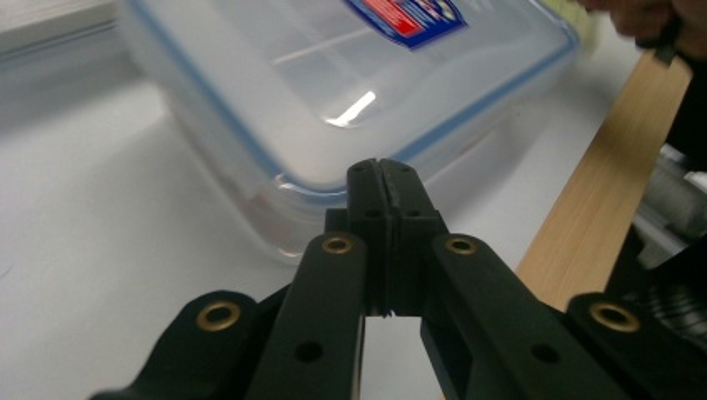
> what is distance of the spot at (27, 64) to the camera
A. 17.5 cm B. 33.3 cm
A. 17.5 cm
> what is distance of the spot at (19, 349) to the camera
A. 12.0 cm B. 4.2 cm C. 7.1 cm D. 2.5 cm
A. 12.0 cm
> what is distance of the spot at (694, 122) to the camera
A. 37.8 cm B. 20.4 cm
A. 37.8 cm
